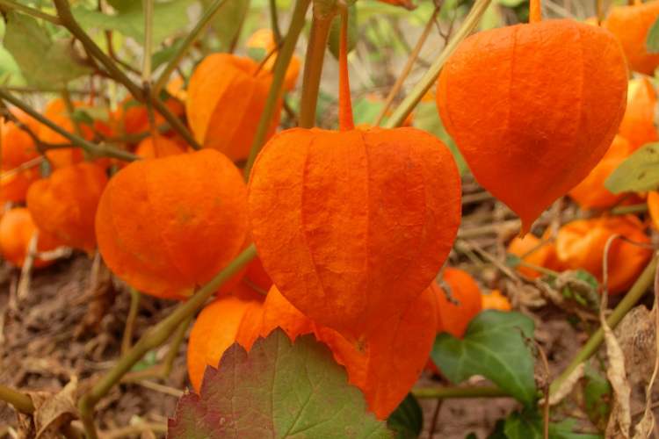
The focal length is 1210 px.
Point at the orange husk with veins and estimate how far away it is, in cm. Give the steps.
Position in the image: (354, 217)
Edges: (333, 327), (343, 32)
Apparent size = √((343 - 333)² + (327 - 32)²) = 295 px
Physical size ≈ 6.9 cm
Distance = focal length · physical size / apparent size = 1210 · 6.9 / 295 = 28.3 cm
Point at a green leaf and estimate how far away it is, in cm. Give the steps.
Position in the image: (491, 353)
Edges: (435, 341), (532, 362)
Apparent size = √((532 - 435)² + (362 - 341)²) = 99 px
Physical size ≈ 3.4 cm
Distance = focal length · physical size / apparent size = 1210 · 3.4 / 99 = 41.6 cm
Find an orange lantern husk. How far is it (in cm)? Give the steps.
Position in the image: (533, 107)
Edges: (488, 190), (579, 23)
Apparent size = √((579 - 488)² + (190 - 23)²) = 190 px
Physical size ≈ 4.5 cm
Distance = focal length · physical size / apparent size = 1210 · 4.5 / 190 = 28.7 cm
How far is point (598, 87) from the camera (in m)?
0.287
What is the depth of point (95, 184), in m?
0.466
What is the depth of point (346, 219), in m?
0.281
